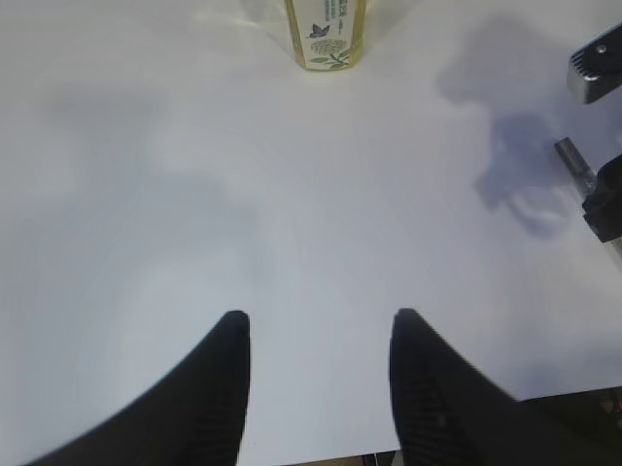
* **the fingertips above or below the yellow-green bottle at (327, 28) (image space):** Below.
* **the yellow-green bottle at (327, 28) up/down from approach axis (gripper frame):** Up by 7.6 cm.
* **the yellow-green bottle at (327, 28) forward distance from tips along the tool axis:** 28.2 cm.
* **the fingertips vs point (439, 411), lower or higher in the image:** Higher.
